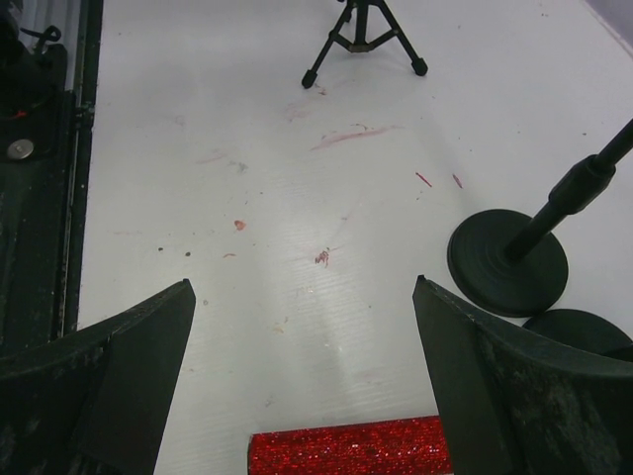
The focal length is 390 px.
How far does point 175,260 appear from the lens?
37.9 cm

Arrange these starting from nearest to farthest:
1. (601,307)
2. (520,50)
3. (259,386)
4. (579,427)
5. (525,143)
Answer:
(579,427), (259,386), (601,307), (525,143), (520,50)

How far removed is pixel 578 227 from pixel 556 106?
174 mm

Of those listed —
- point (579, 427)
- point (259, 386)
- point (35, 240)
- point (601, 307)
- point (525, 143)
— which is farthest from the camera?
point (525, 143)

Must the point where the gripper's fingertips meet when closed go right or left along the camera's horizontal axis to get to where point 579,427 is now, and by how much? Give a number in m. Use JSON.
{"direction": "right", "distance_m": 0.045}

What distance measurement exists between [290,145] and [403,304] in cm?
22.0

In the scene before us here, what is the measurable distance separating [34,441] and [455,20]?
654 mm

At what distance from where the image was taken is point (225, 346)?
34.0cm

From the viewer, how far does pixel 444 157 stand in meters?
0.438

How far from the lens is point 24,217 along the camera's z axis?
0.403 meters

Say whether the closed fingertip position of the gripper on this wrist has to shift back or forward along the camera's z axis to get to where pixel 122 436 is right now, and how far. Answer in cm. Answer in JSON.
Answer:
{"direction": "back", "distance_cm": 5.5}

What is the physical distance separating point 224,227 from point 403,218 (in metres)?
0.184

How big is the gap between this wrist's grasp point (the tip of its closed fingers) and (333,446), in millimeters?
176

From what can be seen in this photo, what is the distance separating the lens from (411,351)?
337 millimetres

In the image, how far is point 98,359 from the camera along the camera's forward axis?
0.084m

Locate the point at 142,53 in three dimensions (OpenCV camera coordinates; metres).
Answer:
(-0.242, -0.255, 0.527)

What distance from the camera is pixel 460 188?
1.370 feet

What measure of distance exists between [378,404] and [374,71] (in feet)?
1.321

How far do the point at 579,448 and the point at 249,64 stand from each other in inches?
21.36

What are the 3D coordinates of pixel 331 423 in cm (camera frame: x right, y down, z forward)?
(1.0, 14.7, 31.1)

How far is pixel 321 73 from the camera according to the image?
0.505 m

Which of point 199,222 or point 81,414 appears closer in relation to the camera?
point 81,414

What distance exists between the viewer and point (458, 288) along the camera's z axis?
0.364 meters

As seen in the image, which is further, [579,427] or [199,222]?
[199,222]

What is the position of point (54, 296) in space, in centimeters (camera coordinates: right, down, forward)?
(-25.1, 5.4, 36.4)

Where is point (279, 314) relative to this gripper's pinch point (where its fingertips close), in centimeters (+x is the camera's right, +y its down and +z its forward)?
(-3.0, 4.8, 20.4)

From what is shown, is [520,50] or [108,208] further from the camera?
[520,50]
